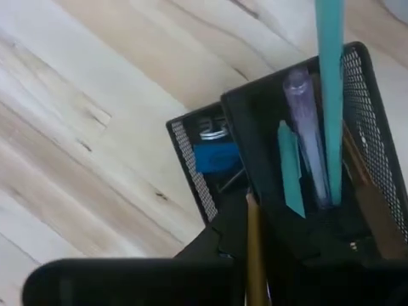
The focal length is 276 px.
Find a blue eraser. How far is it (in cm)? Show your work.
Location: (213, 159)
Edge pixels: (216, 144), (218, 172)
Apparent size = √((218 - 216)² + (172 - 144)²) = 28 px
Real size ≈ 2.0 cm
Distance = focal length · real size / apparent size = 276 · 2.0 / 28 = 19.7 cm
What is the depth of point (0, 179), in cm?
25.0
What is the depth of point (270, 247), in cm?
8.1
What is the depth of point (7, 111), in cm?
23.1
